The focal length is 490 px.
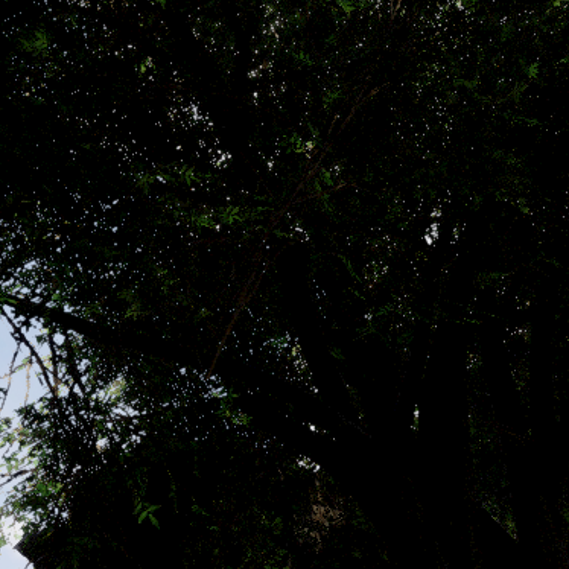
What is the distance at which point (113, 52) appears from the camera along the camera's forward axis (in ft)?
8.66

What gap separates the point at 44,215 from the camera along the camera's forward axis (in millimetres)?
2657

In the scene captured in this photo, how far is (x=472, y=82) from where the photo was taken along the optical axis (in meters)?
2.42

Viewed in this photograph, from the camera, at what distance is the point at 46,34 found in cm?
238
